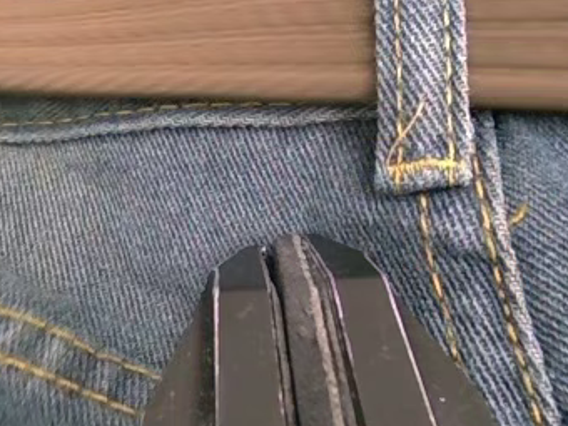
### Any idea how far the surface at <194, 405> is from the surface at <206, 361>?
5 millimetres

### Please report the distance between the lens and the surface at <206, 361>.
67 millimetres

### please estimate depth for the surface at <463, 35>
95 millimetres

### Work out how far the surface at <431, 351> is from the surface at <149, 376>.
44 millimetres

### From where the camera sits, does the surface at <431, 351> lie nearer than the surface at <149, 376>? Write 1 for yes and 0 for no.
1

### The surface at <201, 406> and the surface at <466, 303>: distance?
43 millimetres

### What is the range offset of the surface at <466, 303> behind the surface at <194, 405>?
27 millimetres

